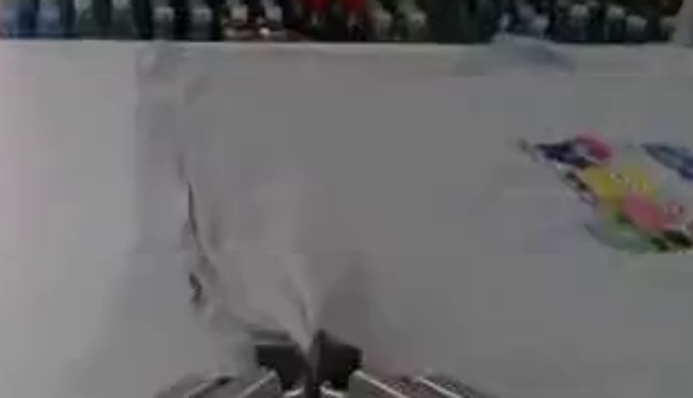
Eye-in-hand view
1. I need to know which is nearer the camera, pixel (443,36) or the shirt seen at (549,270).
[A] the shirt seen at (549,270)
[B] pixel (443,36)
A
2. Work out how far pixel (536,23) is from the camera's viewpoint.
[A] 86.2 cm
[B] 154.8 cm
B
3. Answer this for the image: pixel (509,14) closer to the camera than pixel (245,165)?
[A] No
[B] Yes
A
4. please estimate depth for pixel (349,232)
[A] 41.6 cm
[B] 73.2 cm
A
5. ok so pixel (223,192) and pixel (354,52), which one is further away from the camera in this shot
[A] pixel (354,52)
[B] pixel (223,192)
A
